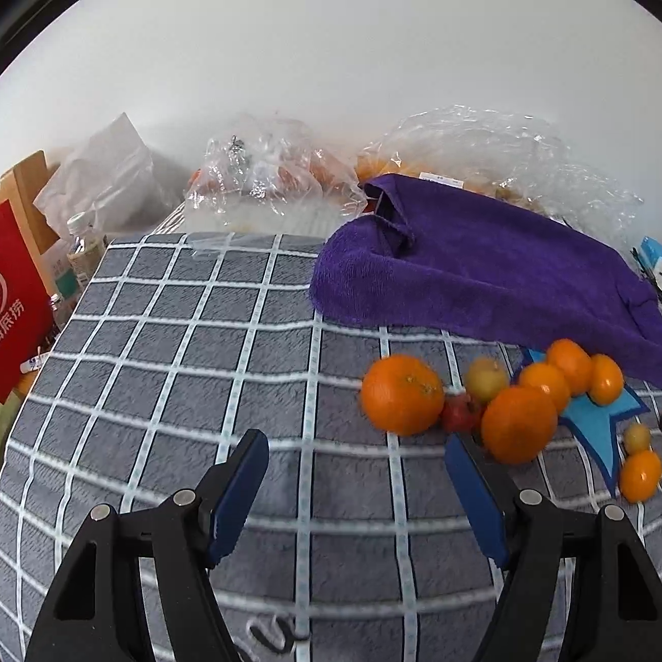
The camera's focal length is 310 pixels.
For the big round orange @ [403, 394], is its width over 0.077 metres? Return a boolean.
false

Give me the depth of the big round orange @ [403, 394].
0.139 metres

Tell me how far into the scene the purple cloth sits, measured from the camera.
0.259 metres

